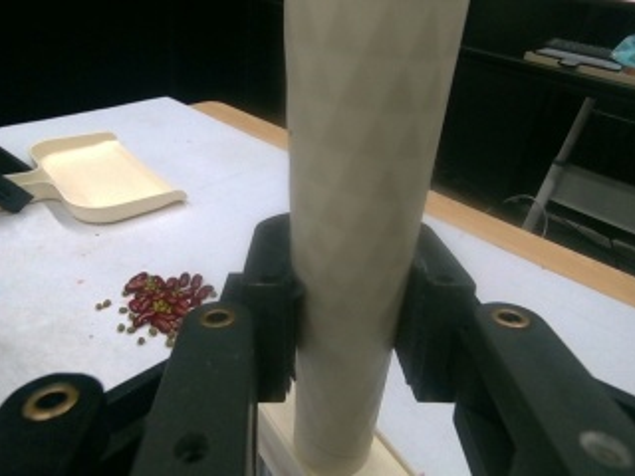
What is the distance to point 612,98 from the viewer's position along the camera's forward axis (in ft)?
3.080

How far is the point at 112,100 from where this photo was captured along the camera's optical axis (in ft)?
4.098

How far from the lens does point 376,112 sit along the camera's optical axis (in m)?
0.060

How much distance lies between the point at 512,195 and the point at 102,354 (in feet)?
5.545

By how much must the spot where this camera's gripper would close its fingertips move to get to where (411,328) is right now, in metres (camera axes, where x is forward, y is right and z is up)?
(-0.030, 0.012, -0.011)

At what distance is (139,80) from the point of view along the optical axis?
1.302 metres

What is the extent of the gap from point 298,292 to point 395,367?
0.228 meters

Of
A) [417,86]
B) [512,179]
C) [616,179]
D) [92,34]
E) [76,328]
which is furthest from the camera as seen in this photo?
[512,179]

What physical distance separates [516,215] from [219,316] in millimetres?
1804

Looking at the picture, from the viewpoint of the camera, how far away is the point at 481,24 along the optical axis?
1.735 meters

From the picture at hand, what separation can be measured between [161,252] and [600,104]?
58.63 inches

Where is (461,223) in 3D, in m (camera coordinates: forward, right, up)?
(0.502, 0.166, 0.017)

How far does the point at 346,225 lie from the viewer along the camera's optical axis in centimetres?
7.1

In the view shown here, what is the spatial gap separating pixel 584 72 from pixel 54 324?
113.1 cm

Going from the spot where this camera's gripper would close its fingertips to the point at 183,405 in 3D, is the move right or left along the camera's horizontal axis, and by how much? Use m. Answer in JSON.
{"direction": "left", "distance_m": 0.022}

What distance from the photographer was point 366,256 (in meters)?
0.074

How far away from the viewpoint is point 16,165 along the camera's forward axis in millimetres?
392

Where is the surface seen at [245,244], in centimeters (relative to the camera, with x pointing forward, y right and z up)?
(38.7, -6.5, -0.6)

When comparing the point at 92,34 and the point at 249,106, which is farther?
the point at 249,106

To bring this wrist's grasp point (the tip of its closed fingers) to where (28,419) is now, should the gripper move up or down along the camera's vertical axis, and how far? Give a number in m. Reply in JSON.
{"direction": "down", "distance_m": 0.016}

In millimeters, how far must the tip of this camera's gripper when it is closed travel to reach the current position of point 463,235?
362

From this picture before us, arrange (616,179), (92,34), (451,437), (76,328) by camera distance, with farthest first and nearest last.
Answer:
(616,179), (92,34), (76,328), (451,437)

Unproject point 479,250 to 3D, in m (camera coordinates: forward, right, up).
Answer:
(0.426, 0.158, -0.013)

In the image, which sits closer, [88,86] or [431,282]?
[431,282]

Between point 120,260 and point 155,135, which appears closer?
point 120,260

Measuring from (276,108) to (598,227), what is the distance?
1.323 meters

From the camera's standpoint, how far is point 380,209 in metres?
0.069
